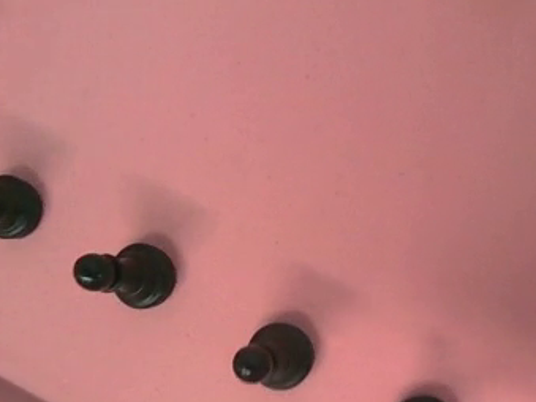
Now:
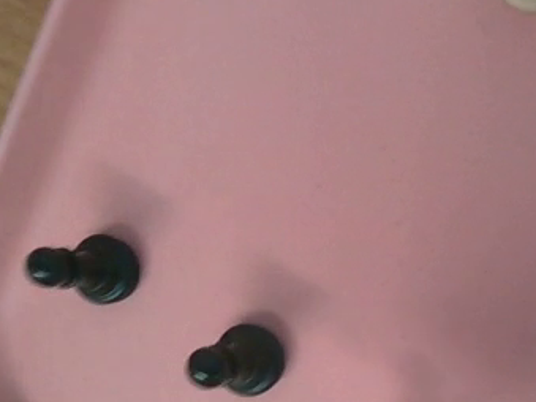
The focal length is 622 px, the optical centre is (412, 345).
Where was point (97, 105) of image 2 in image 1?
out of view
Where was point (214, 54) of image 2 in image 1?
[91, 10]
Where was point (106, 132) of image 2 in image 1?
[2, 87]
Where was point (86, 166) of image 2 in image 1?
out of view
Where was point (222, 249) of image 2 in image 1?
[111, 182]
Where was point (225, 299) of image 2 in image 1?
[117, 227]
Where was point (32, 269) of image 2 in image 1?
out of view
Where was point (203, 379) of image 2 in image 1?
[86, 281]
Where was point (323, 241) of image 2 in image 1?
[197, 166]
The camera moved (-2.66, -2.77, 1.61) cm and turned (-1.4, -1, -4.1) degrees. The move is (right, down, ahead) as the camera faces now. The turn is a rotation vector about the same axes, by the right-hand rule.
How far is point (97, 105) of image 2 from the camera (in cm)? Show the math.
Same point in image 1: out of view, so can't triangulate
Depth ≈ 13.6 cm
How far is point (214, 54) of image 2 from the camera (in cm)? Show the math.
Same point in image 1: (91, 10)
Lens distortion: small
Without the rotation = (91, 10) rotated by (1.4, 1, 4.1) degrees = (126, -29)
Disparity in x = 126 − 214 = -88 px
Pixels from centre = 126 − 412 = -286 px
Depth = (focal length × move right − pixels from centre × move ahead) / disparity = (622 × (-2.66) − (-286) × 1.61) / (-88) = (-1654.52 − (-460.46)) / (-88) = -1194.06 / (-88) = 13.6 cm
